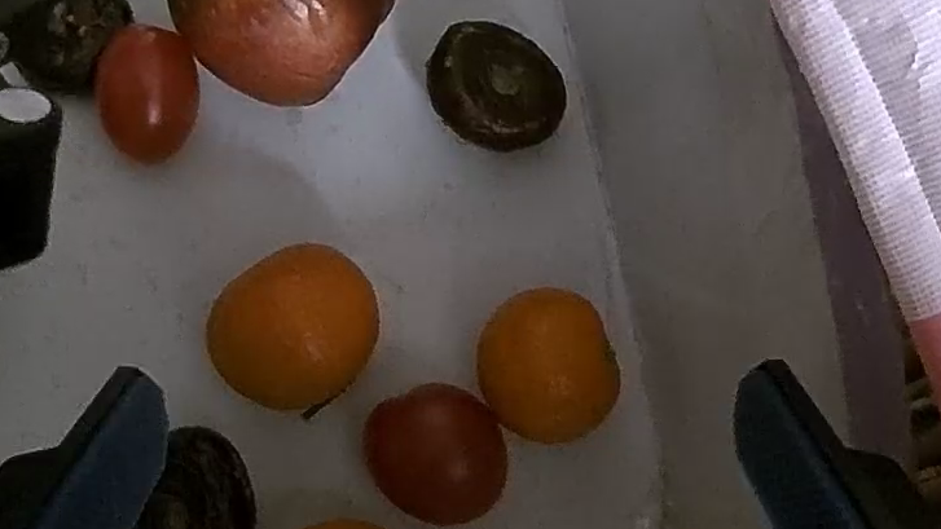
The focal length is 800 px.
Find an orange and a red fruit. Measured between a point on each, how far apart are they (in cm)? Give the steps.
Orange: at (546, 360), depth: about 19.7 cm
Red fruit: at (431, 441), depth: about 19.3 cm
Offset in the image plane: about 3.6 cm
Depth offset = 19.7 - 19.3 = 0.4 cm
Straight-line distance = sqrt(offset in the image plane^2 + depth offset^2) = sqrt(3.6^2 + 0.4^2) = 3.6 cm
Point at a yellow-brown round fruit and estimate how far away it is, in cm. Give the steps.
Position in the image: (294, 325)
Opposite edges: (226, 379), (367, 279)
Size in pixels = sqrt((367 - 226)^2 + (379 - 279)^2) = 173 px
Physical size: about 4.5 cm
Depth = focal length * physical size / size in pixels = 800 * 4.5 / 173 = 20.8 cm
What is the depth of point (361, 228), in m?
0.235
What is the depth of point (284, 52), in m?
0.200
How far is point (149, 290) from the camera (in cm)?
22.1
